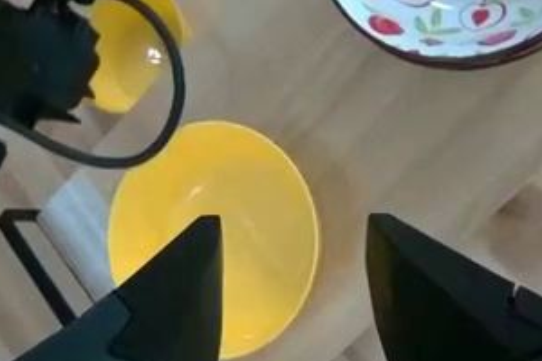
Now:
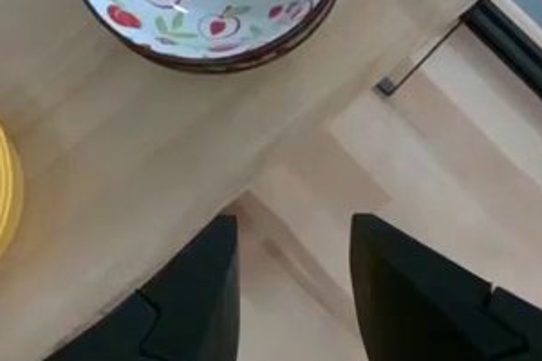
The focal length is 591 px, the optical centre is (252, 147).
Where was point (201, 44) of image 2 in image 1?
[467, 38]
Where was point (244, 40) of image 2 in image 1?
[516, 26]
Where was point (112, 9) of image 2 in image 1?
[373, 20]
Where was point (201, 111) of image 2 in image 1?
[468, 103]
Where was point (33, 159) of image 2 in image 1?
[306, 172]
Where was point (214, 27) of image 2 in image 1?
[476, 17]
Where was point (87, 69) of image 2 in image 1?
[345, 78]
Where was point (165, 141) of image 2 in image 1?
[433, 140]
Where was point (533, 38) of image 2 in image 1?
out of view
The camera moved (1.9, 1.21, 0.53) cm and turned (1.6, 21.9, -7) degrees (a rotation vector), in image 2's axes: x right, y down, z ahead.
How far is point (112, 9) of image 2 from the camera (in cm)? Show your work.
Same point in image 1: (373, 20)
Lens distortion: small
With the camera's turn undone = (373, 20) rotated by (-1.6, -21.9, 7) degrees = (158, 40)
Shift in x = 158 - 112 = 46 px
Pixels from centre = 158 - 252 = -94 px
Depth = (focal length * move right - pixels from centre * move ahead) / shift = (591 * 1.9 - (-94) * 0.53) / 46 = (1122.9 - (-49.82)) / 46 = 1172.72 / 46 = 25.5 cm
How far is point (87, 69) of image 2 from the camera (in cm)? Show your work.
Same point in image 1: (345, 78)
Lens distortion: small
With the camera's turn undone = (345, 78) rotated by (-1.6, -21.9, 7) degrees = (124, 92)
Shift in x = 124 - 87 = 37 px
Pixels from centre = 124 - 252 = -128 px
Depth = (focal length * move right - pixels from centre * move ahead) / shift = (591 * 1.9 - (-128) * 0.53) / 37 = (1122.9 - (-67.84)) / 37 = 1190.74 / 37 = 32.2 cm
